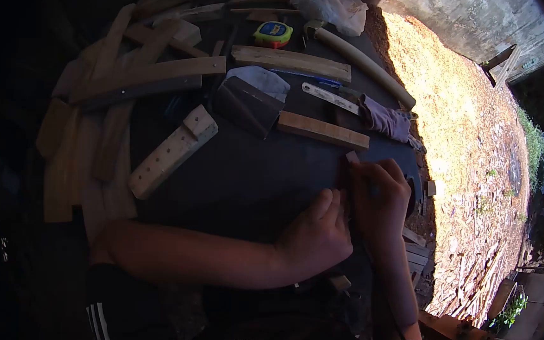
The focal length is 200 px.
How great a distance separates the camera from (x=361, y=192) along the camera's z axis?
0.806 feet

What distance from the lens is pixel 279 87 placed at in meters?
0.30

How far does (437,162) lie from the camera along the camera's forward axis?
3.621ft

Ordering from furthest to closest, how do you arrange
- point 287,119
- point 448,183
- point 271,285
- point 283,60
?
1. point 448,183
2. point 283,60
3. point 287,119
4. point 271,285

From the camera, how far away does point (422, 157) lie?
1075 mm

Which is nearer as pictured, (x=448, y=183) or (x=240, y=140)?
(x=240, y=140)

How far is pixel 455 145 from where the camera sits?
3.736 ft

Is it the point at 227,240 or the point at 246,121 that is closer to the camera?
the point at 227,240

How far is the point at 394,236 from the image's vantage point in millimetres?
211

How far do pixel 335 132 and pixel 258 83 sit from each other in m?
0.15

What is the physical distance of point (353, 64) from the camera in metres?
0.34

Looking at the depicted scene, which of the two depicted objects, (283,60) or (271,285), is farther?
(283,60)

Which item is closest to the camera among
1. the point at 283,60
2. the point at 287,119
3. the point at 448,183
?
the point at 287,119

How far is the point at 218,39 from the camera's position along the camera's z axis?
1.009 feet

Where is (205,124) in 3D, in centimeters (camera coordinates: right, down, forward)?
(-8.8, -5.9, 24.1)

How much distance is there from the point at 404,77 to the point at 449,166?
32.73 inches

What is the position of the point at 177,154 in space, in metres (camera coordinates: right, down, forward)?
(-0.130, -0.021, 0.244)

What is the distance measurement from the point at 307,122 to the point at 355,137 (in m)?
0.08

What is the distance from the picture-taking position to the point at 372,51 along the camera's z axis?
3.669 feet

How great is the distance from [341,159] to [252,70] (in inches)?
8.19

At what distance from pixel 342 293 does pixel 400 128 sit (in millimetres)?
376

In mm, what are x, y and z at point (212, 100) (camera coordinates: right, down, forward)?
(-92, -106, 275)

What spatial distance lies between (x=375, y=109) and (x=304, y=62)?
0.15m
